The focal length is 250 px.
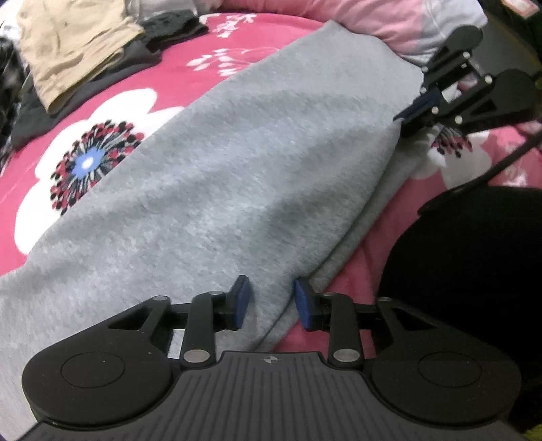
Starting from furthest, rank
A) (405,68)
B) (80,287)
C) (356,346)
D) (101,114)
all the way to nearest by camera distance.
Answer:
(405,68) → (101,114) → (80,287) → (356,346)

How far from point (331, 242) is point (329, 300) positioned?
66mm

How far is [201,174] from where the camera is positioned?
0.163 metres

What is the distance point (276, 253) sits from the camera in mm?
148

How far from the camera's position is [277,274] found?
142mm

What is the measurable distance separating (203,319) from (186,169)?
117 mm

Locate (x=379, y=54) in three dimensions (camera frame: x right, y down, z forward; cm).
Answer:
(15.8, -25.4, 29.4)

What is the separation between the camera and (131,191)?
157 mm

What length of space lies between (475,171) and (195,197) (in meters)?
0.280

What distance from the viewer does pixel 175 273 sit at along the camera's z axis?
140mm

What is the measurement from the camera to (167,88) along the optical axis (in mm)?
251

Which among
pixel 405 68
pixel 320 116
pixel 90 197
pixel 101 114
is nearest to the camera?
pixel 90 197

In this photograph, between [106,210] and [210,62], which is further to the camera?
[210,62]

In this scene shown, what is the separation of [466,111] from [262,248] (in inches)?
7.68

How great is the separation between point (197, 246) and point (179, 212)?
2.7 cm

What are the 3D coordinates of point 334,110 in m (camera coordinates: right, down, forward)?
(0.053, -0.100, 0.204)

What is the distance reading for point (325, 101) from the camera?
207 mm

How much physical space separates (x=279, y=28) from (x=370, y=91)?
0.234 metres

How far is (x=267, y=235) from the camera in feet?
0.497

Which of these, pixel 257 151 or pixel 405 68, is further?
pixel 405 68

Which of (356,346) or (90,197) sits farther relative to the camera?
(90,197)

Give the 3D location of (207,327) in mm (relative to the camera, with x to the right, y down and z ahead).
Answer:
(-21, 33, 74)

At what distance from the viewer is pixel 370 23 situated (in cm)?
30.9
